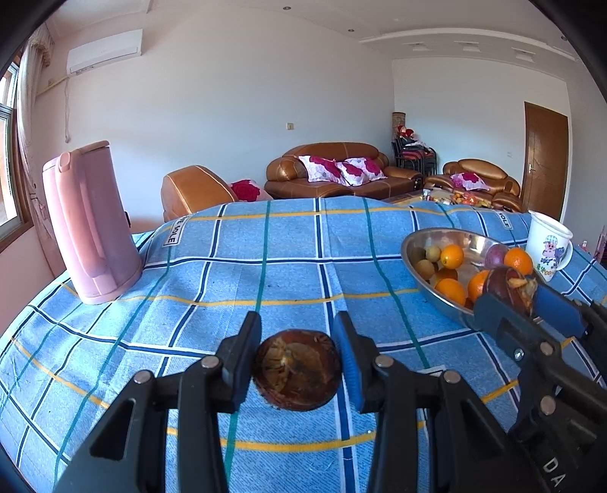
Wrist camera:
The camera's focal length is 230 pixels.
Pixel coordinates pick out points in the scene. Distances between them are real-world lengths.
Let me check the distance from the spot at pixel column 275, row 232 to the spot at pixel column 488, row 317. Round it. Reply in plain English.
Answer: Somewhere around 30 centimeters.
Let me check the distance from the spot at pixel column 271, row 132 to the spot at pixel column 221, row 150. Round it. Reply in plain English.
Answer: Somewhere around 67 centimeters.
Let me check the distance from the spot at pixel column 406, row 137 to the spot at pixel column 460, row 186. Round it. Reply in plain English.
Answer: Somewhere around 139 centimeters.
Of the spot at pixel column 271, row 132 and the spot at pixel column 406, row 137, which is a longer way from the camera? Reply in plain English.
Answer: Farther: the spot at pixel column 406, row 137
